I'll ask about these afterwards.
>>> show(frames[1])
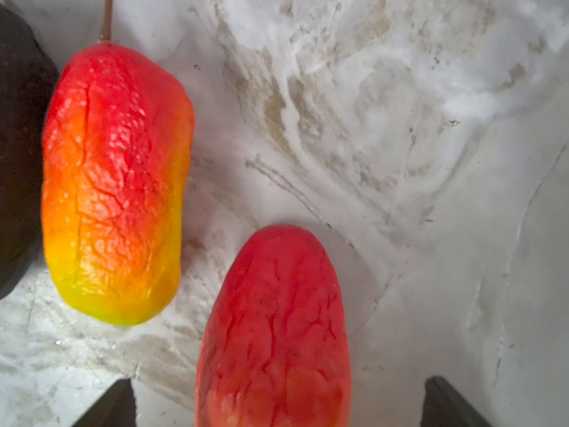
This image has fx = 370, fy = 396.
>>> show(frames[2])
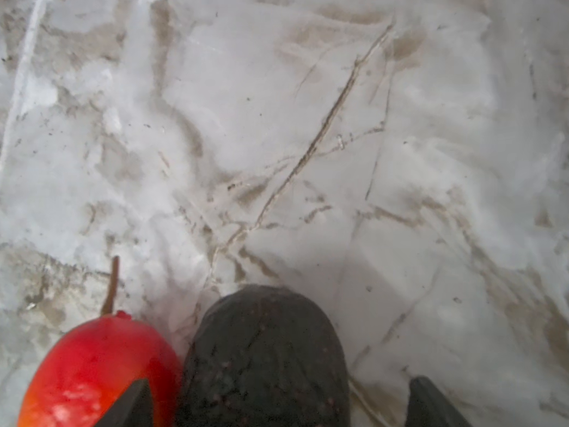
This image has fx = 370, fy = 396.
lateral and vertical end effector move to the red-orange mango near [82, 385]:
5 cm to the left; 0 cm up.
